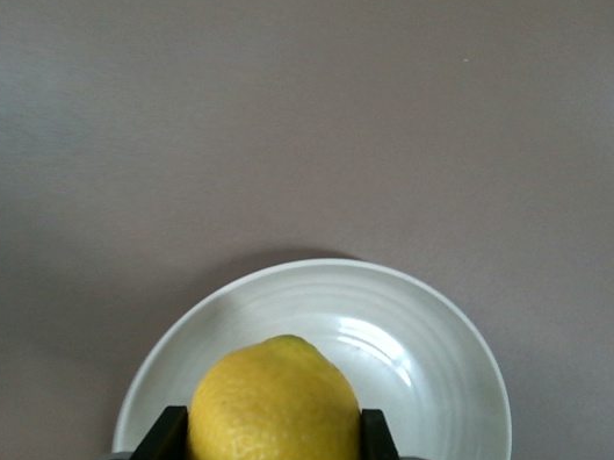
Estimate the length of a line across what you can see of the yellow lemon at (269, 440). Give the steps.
Real size ≈ 5.5 cm
Endpoints: (187, 440), (359, 440)
Size in the image = 359 - 187 = 172 px
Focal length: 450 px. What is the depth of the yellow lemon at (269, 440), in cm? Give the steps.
Distance = focal length × real size / size in the image = 450 × 5.5 / 172 = 14.4 cm
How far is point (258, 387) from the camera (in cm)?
14.2
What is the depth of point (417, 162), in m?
0.240
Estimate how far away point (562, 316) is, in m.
0.262
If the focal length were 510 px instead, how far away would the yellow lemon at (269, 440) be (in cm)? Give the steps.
Distance = focal length × real size / size in the image = 510 × 5.5 / 172 = 16.3 cm
